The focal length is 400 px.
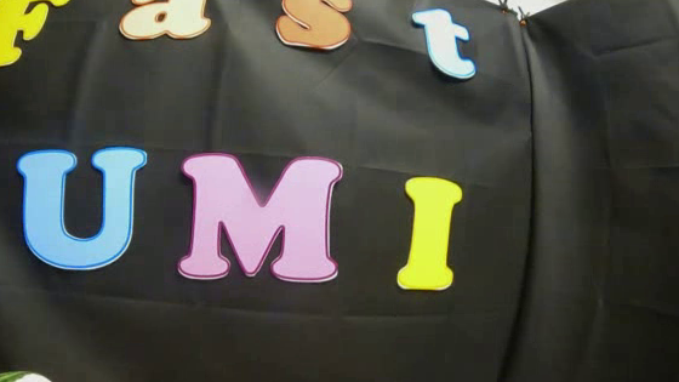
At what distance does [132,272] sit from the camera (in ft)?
2.678

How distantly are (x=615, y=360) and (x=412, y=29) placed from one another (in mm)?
1175

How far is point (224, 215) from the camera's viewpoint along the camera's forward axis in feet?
2.898

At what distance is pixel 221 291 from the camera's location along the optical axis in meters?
0.859

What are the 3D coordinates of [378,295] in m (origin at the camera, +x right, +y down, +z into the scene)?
(0.102, 0.293, 0.954)

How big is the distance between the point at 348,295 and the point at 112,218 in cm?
60.9

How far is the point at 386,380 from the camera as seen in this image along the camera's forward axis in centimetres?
93.1

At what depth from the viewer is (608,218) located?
0.906m

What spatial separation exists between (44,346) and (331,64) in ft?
3.615

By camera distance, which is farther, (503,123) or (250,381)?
(503,123)

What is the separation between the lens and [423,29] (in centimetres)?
108.2

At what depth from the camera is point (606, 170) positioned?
3.046 feet

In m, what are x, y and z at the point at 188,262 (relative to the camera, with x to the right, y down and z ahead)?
(-0.345, 0.182, 0.850)

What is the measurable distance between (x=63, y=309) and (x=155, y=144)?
1.704ft

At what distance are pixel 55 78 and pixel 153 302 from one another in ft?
2.379

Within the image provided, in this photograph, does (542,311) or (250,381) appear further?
(542,311)

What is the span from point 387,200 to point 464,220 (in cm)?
23.4

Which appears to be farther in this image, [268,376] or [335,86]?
[335,86]

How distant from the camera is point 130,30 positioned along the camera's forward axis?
876mm

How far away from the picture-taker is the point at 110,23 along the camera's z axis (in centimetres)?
86.3

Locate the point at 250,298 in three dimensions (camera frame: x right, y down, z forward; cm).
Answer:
(-20.5, 28.5, 87.4)
